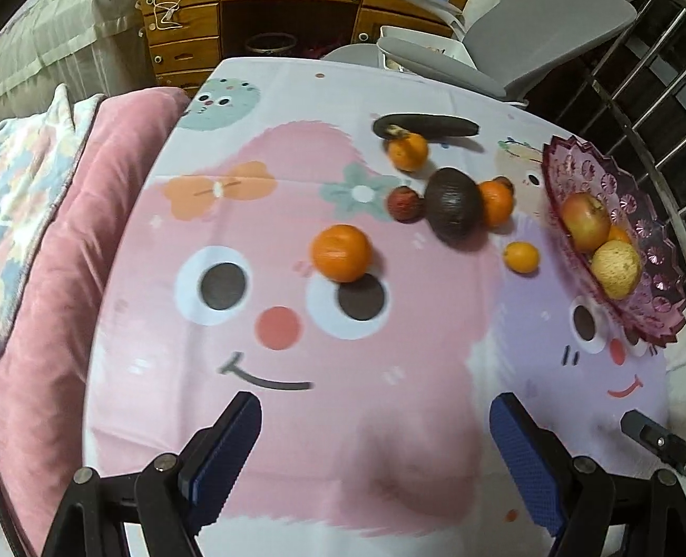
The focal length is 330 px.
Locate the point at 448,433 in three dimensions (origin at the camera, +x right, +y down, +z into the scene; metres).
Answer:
(0.080, 0.119, 0.222)

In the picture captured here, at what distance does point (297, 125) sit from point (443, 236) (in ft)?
0.669

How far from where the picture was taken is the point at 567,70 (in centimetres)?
62.0

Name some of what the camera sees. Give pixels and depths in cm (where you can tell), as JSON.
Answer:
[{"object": "avocado", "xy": [453, 205], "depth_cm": 25.4}, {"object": "apple", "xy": [584, 219], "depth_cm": 26.9}, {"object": "dish", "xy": [652, 264]}]

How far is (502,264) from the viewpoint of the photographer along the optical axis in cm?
29.2

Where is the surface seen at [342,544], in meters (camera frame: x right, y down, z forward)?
(-0.005, 0.192, 0.178)

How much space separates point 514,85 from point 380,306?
561 millimetres

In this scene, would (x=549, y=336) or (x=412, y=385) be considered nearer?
(x=412, y=385)

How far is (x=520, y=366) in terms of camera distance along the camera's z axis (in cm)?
25.1

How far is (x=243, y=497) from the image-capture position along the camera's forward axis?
0.187m

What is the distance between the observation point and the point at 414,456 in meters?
0.212

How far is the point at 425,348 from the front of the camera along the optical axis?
249mm

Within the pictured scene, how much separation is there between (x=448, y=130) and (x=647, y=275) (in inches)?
13.05

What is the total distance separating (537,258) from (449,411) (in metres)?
0.169

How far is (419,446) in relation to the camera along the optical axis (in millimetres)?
216

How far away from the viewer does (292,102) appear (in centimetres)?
35.5

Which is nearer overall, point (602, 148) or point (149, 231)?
point (149, 231)

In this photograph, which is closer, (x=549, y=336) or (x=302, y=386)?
(x=302, y=386)
